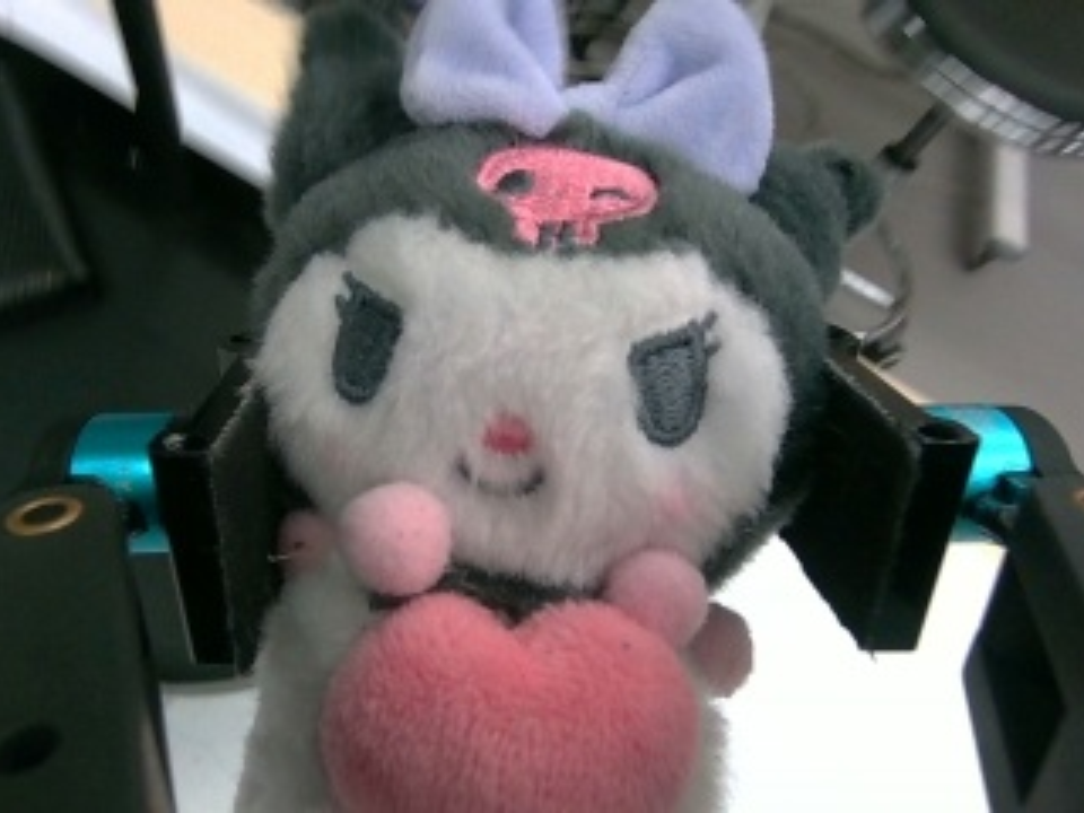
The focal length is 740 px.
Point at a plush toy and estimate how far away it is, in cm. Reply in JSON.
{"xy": [547, 279], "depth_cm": 7.6}
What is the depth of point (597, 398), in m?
0.074
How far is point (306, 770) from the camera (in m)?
0.071
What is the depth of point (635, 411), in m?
0.075
